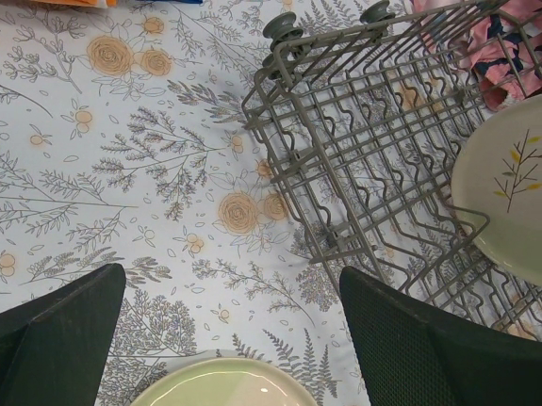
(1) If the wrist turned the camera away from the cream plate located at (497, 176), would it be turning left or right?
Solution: left
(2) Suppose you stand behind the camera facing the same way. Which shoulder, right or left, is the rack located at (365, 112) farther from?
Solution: left
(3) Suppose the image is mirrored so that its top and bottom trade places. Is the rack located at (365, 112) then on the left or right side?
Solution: right
